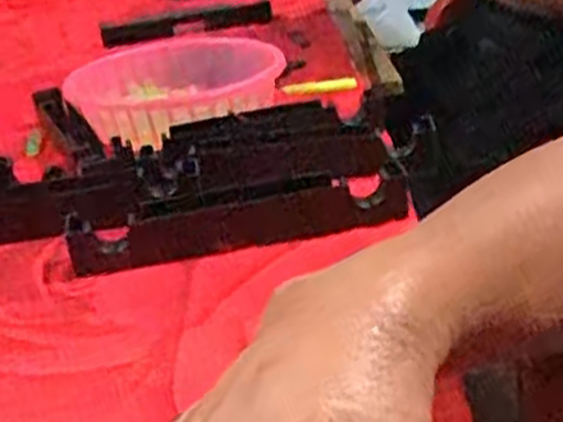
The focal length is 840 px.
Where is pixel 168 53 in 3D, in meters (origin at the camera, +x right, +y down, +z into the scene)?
(-0.098, -0.138, 0.733)

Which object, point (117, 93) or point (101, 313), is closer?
point (101, 313)

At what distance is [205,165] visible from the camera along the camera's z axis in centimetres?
53.5

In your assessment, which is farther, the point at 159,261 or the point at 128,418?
the point at 159,261

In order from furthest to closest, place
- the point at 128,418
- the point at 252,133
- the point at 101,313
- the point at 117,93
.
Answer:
1. the point at 117,93
2. the point at 252,133
3. the point at 101,313
4. the point at 128,418

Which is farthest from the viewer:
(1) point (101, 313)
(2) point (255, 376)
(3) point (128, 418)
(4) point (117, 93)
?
(4) point (117, 93)

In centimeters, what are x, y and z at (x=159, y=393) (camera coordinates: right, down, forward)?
(-5.4, 8.1, 37.7)

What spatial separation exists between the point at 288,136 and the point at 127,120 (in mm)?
118

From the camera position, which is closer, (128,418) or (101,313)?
(128,418)

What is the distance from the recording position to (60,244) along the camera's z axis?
1.655 ft

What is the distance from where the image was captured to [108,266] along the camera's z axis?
48.0cm

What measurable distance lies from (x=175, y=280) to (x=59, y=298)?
6.5 cm

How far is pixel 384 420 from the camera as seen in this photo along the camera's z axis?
0.615 ft

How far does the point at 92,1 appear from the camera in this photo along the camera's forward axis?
120.3 cm

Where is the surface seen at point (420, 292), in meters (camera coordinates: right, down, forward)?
(0.036, 0.021, 0.217)

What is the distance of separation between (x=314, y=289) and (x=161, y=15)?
767 mm

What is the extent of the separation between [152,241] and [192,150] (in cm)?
8.8

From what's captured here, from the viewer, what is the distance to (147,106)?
0.579m

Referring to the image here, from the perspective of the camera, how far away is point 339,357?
0.653 ft

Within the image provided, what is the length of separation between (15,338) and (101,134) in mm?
221

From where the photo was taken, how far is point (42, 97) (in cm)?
71.5

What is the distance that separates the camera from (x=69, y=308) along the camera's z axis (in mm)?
453
